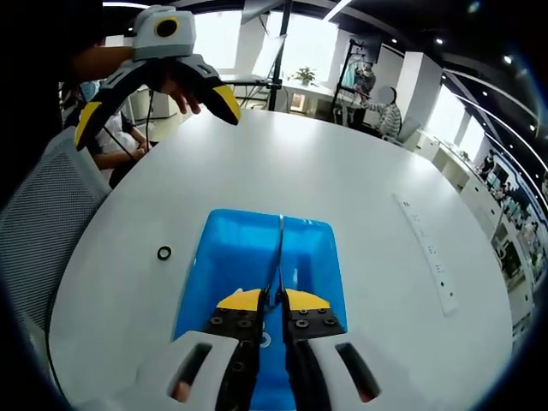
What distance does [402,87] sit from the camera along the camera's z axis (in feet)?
8.27

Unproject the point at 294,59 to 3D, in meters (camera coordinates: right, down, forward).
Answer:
(0.383, -3.040, 2.729)

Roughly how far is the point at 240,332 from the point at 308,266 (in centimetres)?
14.3

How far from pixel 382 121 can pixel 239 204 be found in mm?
2040

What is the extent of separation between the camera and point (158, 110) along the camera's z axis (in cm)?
243.6

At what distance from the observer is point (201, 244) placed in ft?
0.48

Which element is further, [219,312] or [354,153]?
[354,153]

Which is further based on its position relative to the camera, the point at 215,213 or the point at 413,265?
the point at 413,265

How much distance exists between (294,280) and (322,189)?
0.18 metres

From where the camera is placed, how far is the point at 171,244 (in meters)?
0.19

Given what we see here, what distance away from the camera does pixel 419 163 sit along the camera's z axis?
608 mm

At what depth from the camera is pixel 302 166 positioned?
0.36 metres

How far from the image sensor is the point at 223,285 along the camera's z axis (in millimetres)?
167

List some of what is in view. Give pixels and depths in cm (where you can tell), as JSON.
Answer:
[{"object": "container", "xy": [232, 258], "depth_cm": 19.1}, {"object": "dark ring", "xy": [163, 252]}]

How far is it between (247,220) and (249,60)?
422.3 cm

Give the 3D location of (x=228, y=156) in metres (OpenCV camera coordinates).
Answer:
(-0.095, -0.107, 0.347)

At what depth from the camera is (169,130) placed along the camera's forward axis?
84.06 inches
